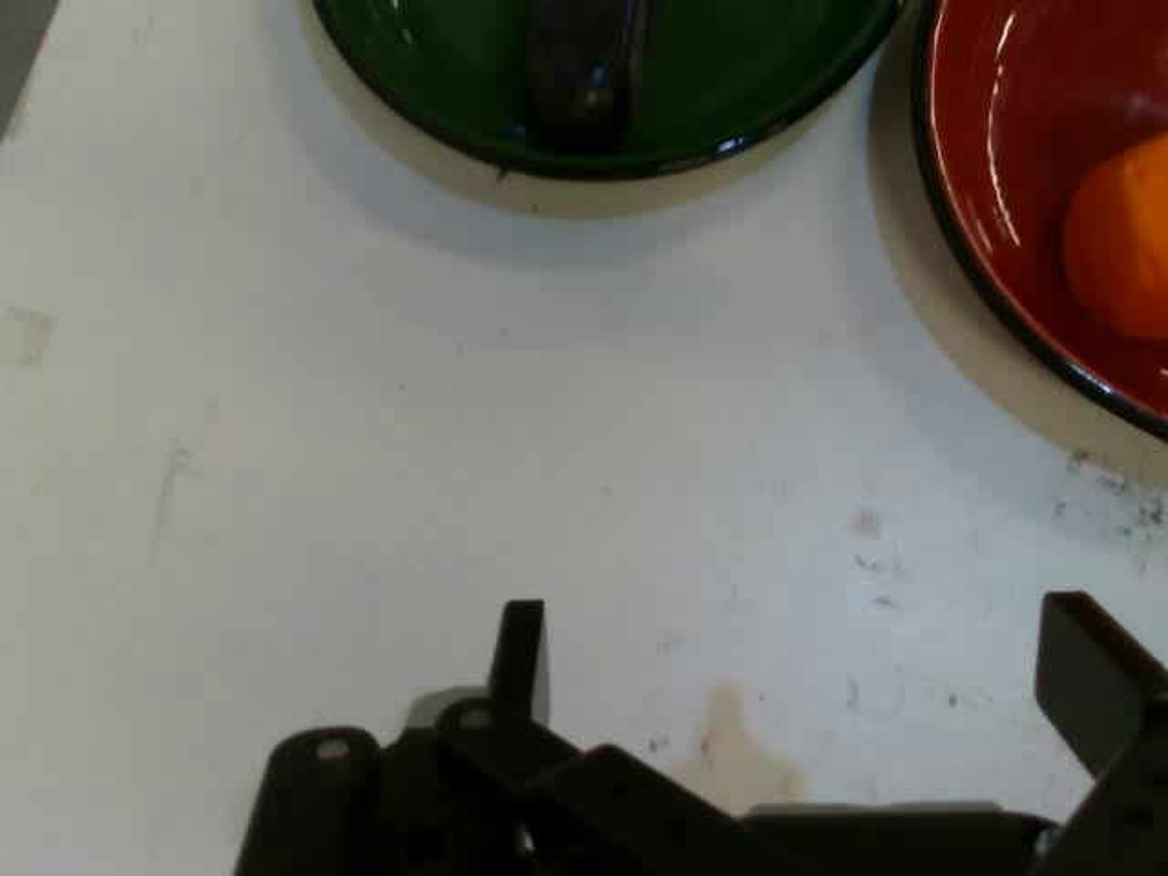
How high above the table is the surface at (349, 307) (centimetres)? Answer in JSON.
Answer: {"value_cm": 0.0}
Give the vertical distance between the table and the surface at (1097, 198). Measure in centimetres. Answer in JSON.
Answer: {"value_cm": 3.3}
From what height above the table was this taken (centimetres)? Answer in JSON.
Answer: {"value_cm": 36.8}
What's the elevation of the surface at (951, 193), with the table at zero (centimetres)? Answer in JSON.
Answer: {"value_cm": 3.8}
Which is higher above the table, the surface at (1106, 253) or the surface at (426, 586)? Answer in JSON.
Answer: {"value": "surface at (1106, 253)"}
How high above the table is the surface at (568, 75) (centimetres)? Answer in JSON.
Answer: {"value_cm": 3.9}
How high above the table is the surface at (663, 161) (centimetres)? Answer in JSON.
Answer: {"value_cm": 3.2}
